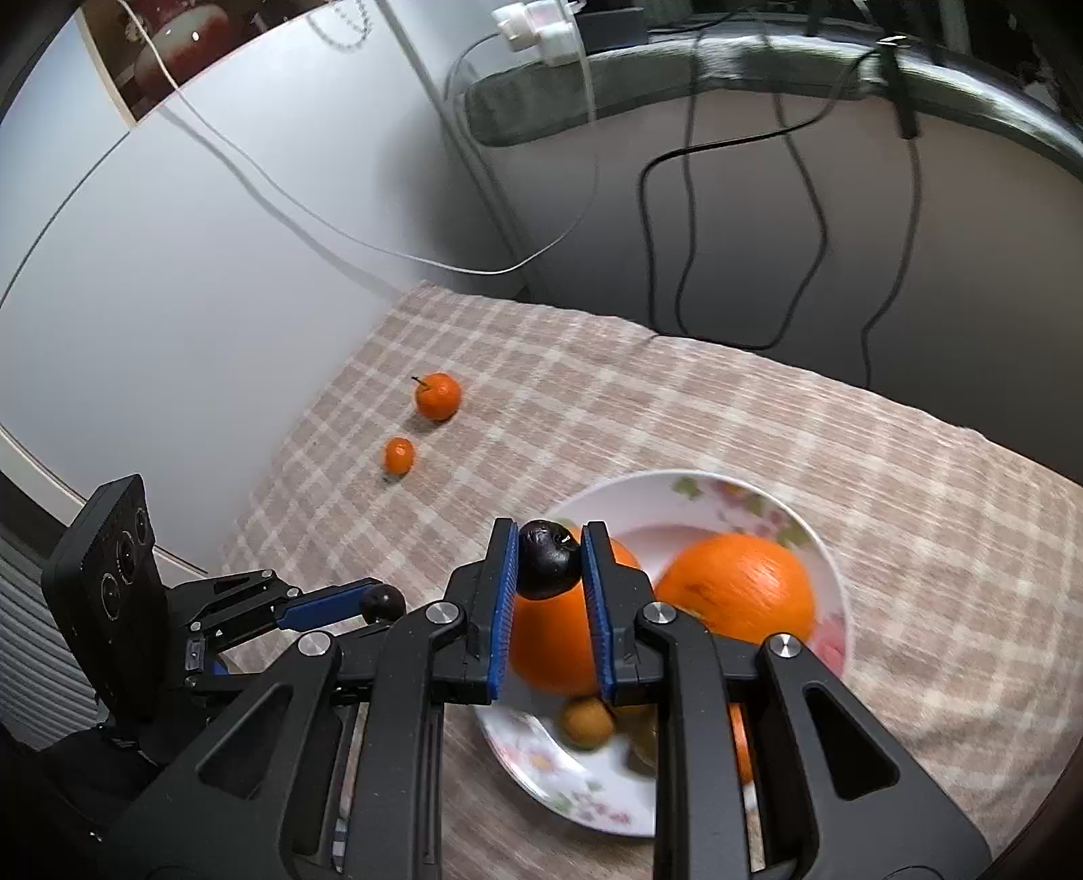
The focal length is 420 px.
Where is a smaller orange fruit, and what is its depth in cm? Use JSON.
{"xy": [438, 395], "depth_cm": 31.2}
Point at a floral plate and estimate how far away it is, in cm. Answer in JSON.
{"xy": [656, 512], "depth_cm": 20.2}
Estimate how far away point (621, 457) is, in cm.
25.4
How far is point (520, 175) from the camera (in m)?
0.430
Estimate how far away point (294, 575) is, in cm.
29.0
